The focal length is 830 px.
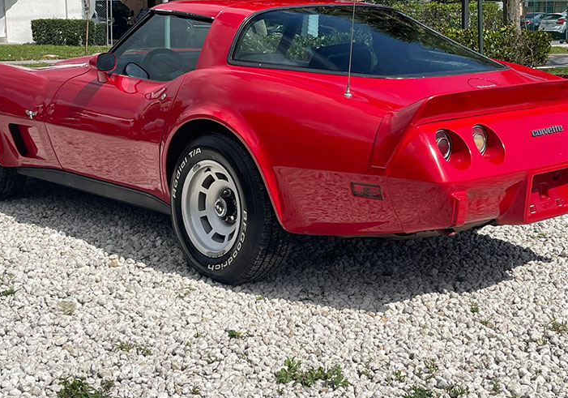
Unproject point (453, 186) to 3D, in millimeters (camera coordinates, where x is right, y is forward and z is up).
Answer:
(705, 3436, 54)

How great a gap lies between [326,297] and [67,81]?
7.33 feet

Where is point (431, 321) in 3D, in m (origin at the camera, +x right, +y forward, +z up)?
(0.68, 3.84, -0.57)

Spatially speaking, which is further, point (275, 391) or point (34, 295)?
point (34, 295)

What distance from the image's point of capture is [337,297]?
415 centimetres

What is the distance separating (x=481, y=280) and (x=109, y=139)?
2.24m

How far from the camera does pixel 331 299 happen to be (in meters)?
4.13

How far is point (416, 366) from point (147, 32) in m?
2.69

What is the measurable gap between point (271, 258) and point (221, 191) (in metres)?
0.46

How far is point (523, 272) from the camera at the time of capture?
177 inches

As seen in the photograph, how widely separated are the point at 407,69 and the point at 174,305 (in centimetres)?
164

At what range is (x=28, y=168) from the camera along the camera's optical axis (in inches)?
221

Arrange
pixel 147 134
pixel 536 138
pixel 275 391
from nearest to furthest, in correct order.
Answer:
pixel 275 391
pixel 536 138
pixel 147 134

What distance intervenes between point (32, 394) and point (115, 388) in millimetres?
306

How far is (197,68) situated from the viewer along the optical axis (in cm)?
446

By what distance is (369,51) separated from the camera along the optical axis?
4222mm

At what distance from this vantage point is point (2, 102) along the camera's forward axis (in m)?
5.58

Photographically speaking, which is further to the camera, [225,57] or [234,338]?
[225,57]

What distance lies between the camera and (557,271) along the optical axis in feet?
14.8

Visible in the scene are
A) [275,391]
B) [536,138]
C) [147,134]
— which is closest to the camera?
[275,391]

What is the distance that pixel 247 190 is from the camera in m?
4.00

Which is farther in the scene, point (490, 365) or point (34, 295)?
point (34, 295)

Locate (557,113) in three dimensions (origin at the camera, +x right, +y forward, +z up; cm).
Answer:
(131, 395, 41)
